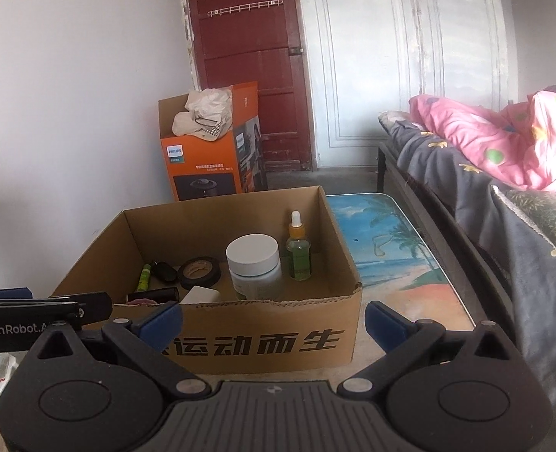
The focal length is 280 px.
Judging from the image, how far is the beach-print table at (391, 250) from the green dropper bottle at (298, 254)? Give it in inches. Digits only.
6.4

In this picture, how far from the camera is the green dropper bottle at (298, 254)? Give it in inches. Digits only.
14.3

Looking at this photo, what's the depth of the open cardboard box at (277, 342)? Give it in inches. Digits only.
9.0

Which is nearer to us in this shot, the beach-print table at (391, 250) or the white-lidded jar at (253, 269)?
white-lidded jar

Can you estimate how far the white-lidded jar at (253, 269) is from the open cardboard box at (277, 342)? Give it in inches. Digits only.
2.7

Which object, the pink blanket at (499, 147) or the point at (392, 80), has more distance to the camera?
point at (392, 80)

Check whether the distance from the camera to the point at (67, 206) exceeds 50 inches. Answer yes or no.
No

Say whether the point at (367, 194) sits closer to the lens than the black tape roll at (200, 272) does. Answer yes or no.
No

